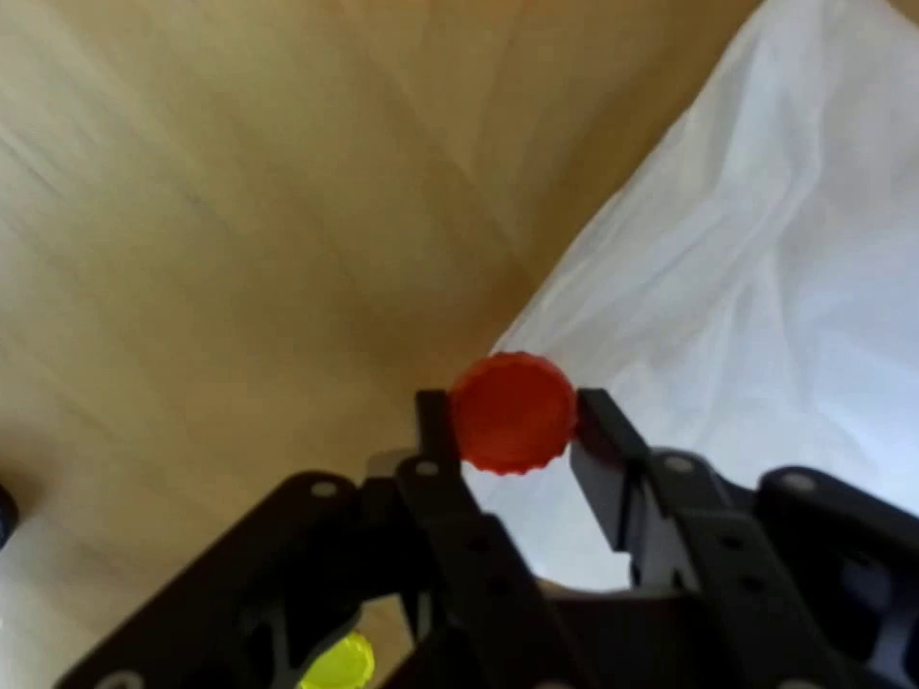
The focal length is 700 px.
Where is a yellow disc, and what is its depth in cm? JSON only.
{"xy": [348, 661], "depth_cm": 24.6}
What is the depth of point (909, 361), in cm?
18.7
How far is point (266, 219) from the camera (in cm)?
16.8
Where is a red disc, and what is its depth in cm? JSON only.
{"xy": [510, 395], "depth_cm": 16.3}
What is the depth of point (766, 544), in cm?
9.6
